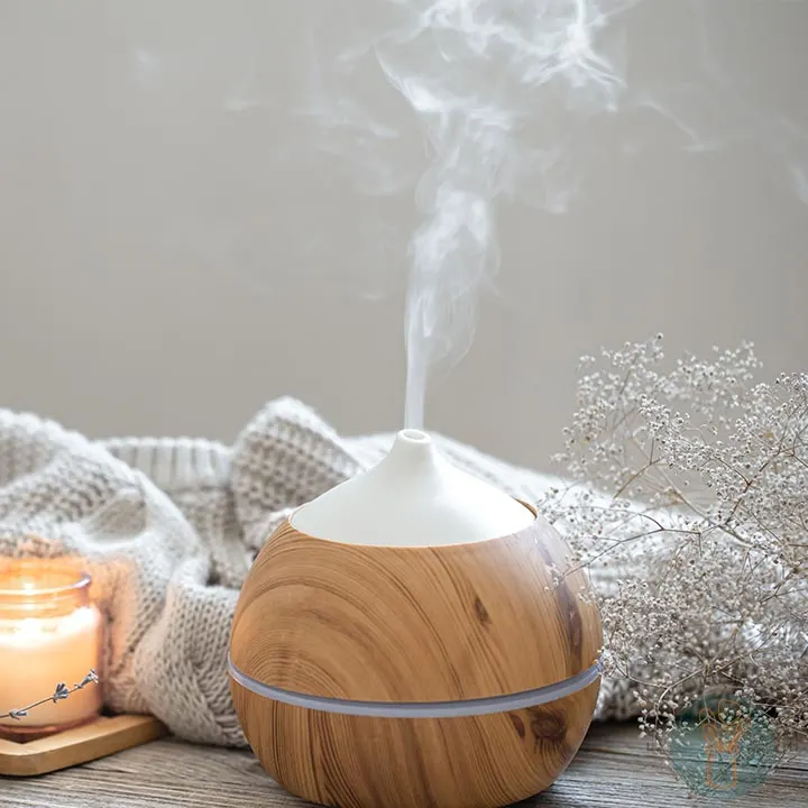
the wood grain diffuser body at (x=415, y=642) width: 10.2 cm
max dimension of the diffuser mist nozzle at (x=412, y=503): 6.8 cm
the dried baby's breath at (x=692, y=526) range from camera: 51.5 cm
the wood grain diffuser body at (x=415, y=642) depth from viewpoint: 47.9 cm
